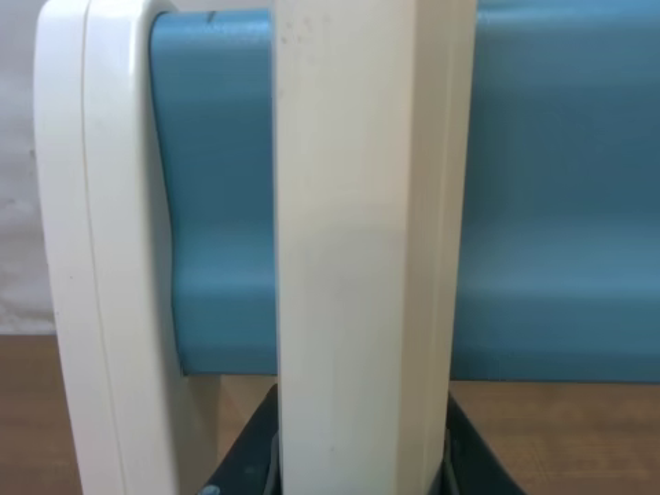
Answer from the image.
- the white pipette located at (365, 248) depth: 60 millimeters
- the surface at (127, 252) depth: 84 millimeters
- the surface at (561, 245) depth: 81 millimeters
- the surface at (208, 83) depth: 79 millimeters
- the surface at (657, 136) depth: 73 millimeters
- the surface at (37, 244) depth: 423 millimeters
